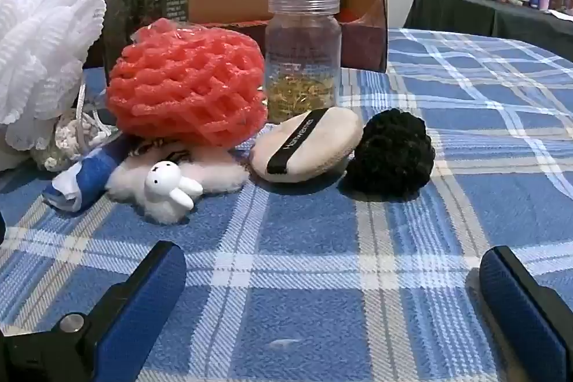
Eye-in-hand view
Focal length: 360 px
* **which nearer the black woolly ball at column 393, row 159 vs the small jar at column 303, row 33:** The black woolly ball.
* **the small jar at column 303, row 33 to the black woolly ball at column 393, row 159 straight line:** 3 inches.
